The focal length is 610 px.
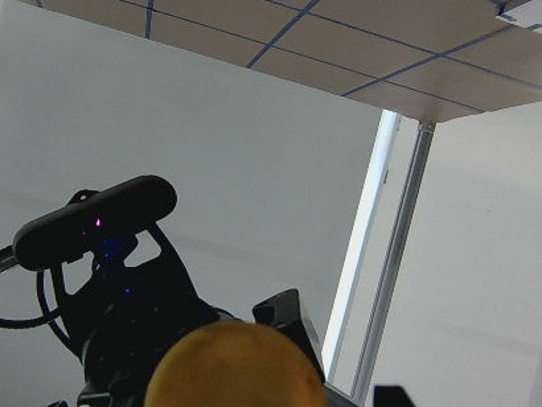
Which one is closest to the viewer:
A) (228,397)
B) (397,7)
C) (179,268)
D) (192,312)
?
(228,397)

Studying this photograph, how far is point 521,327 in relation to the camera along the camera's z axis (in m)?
2.931

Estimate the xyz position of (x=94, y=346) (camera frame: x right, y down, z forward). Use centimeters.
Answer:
(-8.3, 6.7, 28.4)

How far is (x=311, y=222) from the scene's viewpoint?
8.683 feet

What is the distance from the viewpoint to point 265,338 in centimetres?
13.4

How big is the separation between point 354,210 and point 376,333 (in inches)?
43.76

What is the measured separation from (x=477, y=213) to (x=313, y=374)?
2883 mm

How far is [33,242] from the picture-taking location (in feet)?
0.983

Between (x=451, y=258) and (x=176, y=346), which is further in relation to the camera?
(x=451, y=258)

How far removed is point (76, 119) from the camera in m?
2.467

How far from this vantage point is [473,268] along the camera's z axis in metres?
2.879

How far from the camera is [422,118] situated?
4.953ft

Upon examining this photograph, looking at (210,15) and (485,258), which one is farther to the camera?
(485,258)

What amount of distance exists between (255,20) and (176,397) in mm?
1009

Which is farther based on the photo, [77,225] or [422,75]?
[422,75]

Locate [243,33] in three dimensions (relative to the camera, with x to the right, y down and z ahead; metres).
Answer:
(-0.052, -0.322, 1.164)

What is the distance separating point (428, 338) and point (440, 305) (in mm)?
160

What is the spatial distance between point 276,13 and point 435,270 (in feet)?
6.792

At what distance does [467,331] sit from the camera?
2.890 m

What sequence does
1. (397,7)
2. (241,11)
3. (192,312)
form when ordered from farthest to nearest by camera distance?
(241,11), (397,7), (192,312)

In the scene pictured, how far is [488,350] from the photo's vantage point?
291.2cm

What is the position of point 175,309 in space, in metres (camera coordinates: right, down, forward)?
(-0.047, 0.052, 0.296)

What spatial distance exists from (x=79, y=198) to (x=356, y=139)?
239.5 centimetres
